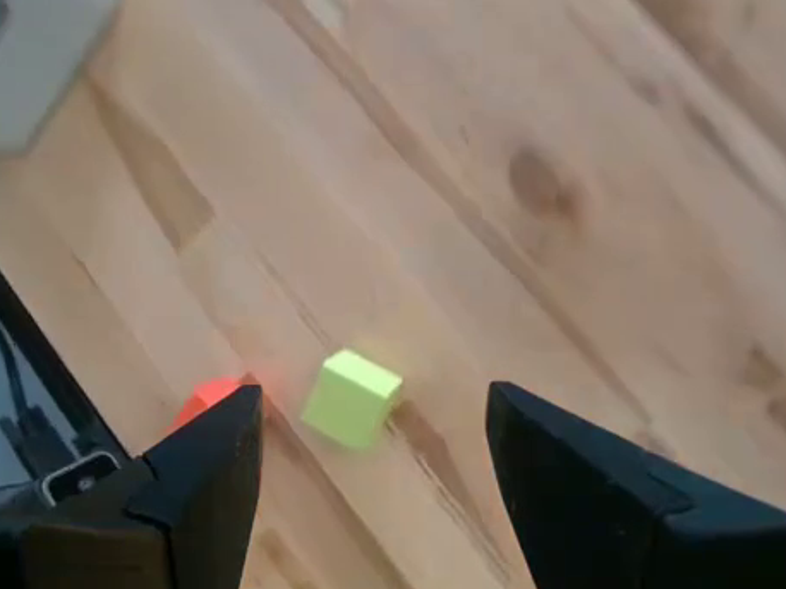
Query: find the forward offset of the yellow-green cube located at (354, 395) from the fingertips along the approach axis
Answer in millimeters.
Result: 103
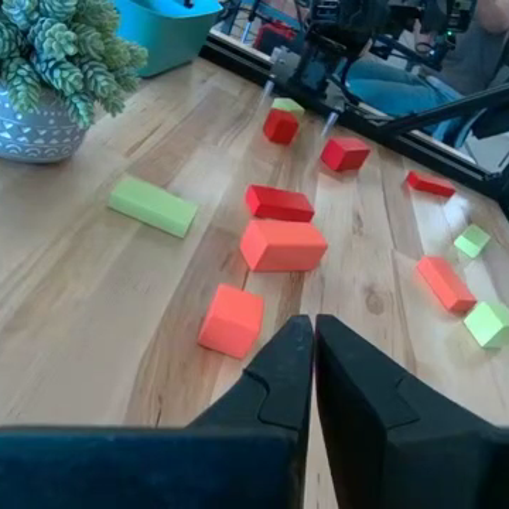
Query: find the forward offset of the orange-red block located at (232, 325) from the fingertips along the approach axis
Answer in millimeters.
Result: 141
